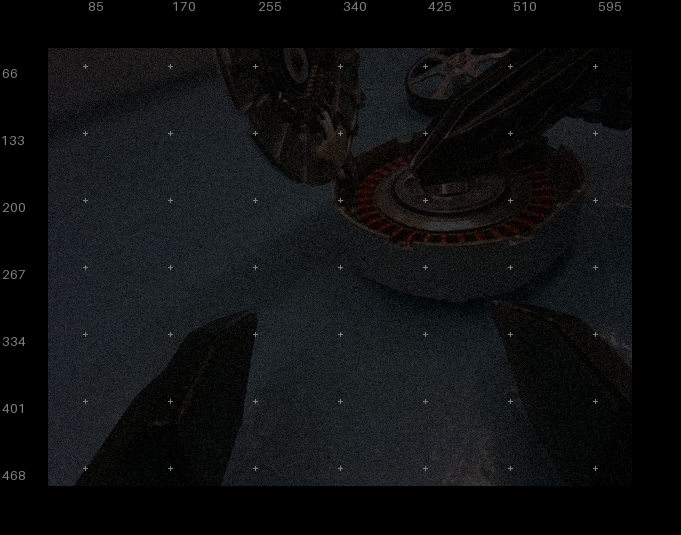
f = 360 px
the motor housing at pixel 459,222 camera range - 125 millimeters
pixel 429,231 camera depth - 126 millimeters
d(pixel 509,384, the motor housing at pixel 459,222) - 55 millimeters
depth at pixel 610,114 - 133 millimeters
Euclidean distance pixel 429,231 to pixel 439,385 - 51 millimeters
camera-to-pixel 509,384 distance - 107 millimeters
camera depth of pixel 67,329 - 151 millimeters
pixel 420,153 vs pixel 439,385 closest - pixel 439,385
